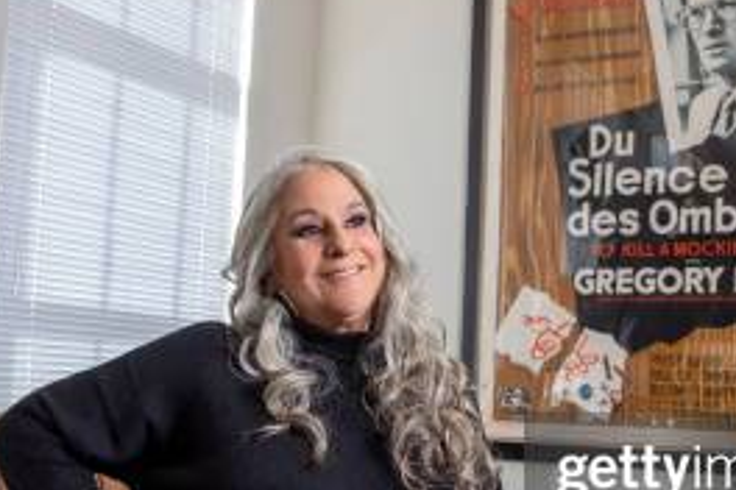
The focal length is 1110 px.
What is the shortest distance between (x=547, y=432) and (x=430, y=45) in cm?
151

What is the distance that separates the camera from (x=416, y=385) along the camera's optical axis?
1.50 metres

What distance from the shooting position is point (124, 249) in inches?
138

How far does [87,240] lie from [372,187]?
193cm

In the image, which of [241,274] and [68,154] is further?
[68,154]

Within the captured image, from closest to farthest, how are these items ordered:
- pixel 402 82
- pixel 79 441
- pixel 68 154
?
pixel 79 441 < pixel 68 154 < pixel 402 82

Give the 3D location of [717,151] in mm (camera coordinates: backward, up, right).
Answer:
(-3533, 294, 1111)

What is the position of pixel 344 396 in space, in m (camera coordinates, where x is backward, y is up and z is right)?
(-1.49, -0.21, -0.03)

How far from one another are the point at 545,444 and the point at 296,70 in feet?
5.64

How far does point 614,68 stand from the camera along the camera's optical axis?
12.3 feet

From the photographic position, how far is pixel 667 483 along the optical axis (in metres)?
3.48

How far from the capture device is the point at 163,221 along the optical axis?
366 cm

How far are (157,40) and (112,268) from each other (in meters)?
0.78

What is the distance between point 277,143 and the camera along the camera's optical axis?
4.17 metres

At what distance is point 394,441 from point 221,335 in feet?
0.92

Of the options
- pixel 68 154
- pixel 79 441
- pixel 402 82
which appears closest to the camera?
pixel 79 441

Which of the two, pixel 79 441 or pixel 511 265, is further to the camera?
pixel 511 265

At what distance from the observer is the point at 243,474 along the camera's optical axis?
1369mm

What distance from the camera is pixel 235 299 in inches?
62.2

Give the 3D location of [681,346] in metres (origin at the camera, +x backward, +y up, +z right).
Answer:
(-3.49, -0.32, 0.99)

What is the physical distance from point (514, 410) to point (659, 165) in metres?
0.94

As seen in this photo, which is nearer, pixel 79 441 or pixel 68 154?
pixel 79 441

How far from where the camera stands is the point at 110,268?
344cm
